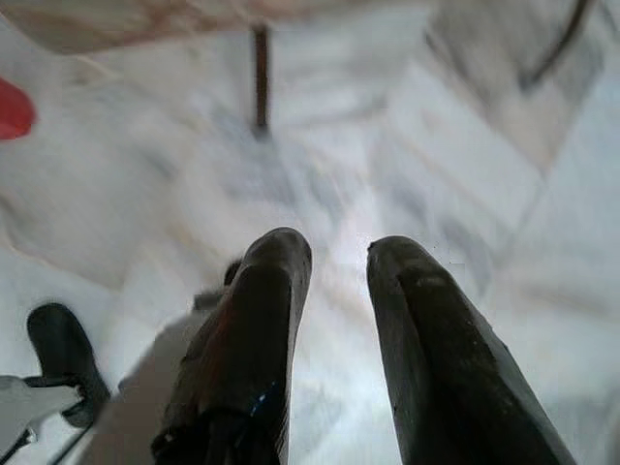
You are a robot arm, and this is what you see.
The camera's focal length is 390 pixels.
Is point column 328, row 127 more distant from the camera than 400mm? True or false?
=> true
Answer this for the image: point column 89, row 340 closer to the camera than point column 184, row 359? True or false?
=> false
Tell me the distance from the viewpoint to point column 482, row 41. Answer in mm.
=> around 641mm
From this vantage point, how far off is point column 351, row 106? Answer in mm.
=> around 631mm
